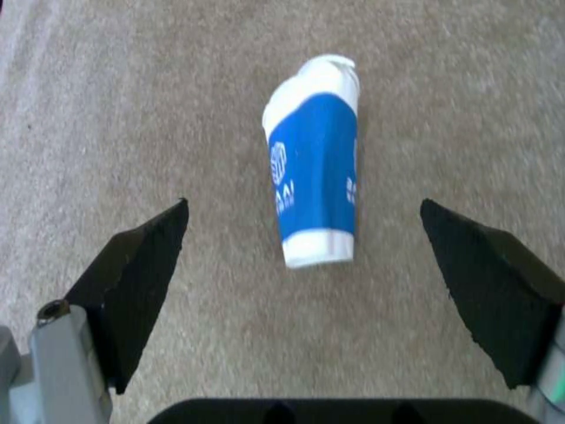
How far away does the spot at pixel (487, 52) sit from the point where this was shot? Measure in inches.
10.6 inches
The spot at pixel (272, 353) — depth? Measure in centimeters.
26.4 centimeters
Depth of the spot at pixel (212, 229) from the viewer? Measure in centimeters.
30.8 centimeters
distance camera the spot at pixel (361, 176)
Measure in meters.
0.276 meters
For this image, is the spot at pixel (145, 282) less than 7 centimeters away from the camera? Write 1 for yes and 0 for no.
0
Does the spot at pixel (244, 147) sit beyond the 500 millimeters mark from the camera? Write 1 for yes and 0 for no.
0
